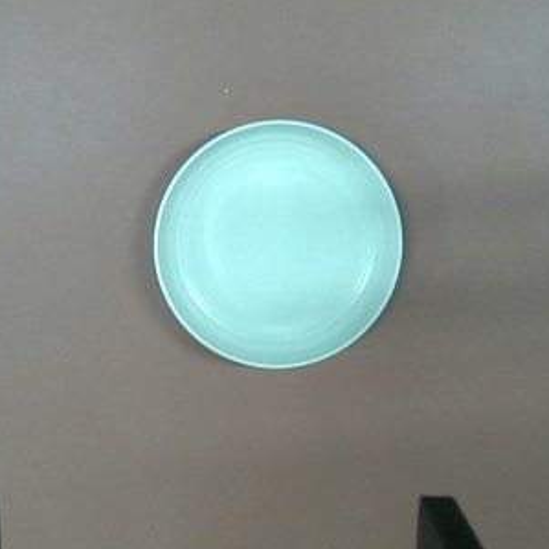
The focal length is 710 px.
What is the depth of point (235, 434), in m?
0.556
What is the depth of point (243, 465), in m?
0.560
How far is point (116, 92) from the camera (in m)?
0.517
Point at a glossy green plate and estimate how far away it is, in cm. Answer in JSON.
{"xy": [278, 232], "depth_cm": 53.3}
